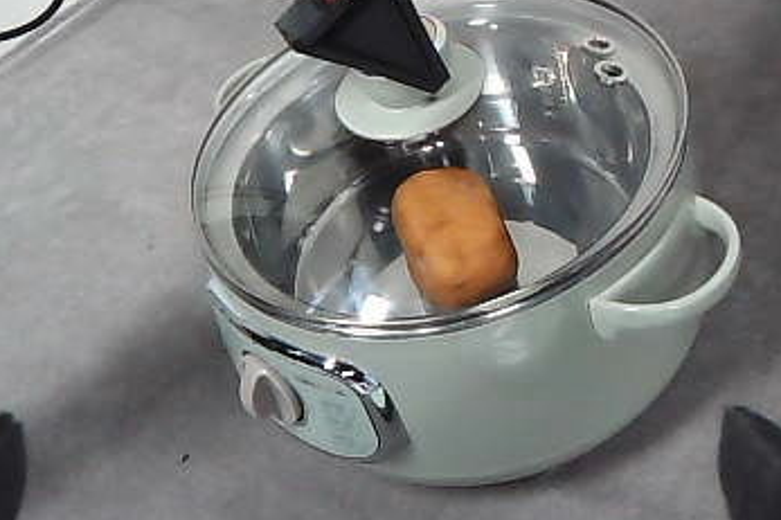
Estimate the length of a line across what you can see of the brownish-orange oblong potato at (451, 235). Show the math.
Actual size ≈ 5.1 cm
Edges: (405, 252), (503, 218)
Size in pixels = √((503 - 405)² + (252 - 218)²) = 104 px
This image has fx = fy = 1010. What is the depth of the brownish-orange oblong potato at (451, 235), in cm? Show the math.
Distance from the camera = focal length × actual size / size in pixels = 1010 × 5.1 / 104 = 49.5 cm
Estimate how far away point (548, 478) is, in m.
0.494
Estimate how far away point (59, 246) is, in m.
0.718
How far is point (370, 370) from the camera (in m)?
0.427
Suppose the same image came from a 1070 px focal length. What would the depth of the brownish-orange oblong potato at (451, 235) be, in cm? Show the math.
Distance from the camera = focal length × actual size / size in pixels = 1070 × 5.1 / 104 = 52.5 cm
